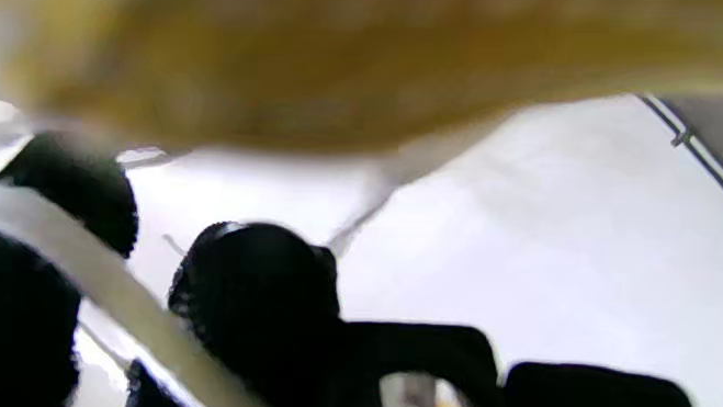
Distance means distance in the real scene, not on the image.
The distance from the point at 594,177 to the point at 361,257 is 16cm.
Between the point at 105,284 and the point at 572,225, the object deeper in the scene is the point at 572,225.
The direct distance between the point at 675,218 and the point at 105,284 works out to 40cm.
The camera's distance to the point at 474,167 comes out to 44cm.
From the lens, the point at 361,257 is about 44cm away.
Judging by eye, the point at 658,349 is 39cm from the camera.
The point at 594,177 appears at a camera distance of 41cm.
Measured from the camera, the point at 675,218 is 40cm away.
